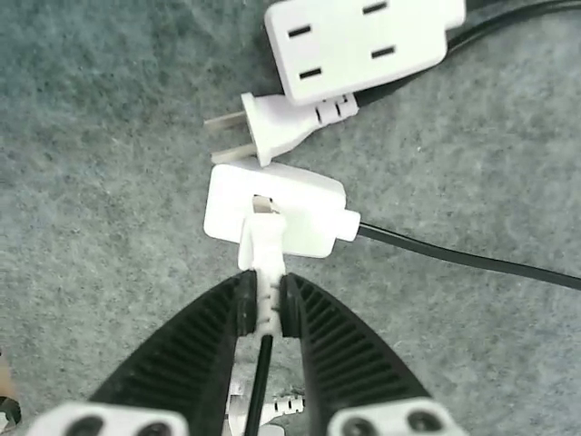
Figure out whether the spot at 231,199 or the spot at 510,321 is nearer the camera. The spot at 231,199.
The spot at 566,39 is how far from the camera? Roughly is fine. ~5 inches.
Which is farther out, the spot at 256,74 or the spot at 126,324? The spot at 126,324.
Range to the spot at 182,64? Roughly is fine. ~6 inches.
